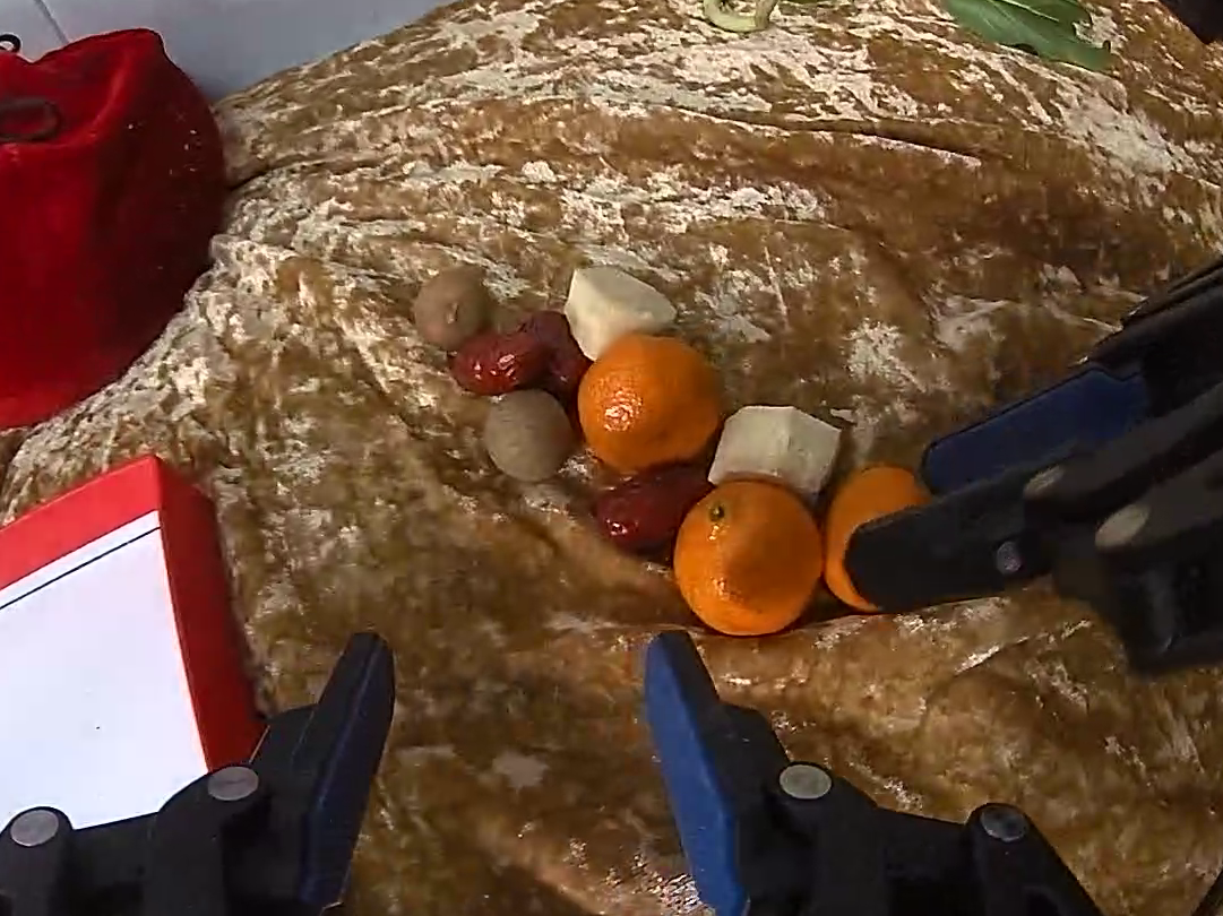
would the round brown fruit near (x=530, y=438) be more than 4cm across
No
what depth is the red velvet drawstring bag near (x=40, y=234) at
It's roughly 17.3cm from the lens.
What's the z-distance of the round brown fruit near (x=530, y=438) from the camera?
Depth: 17.1cm.
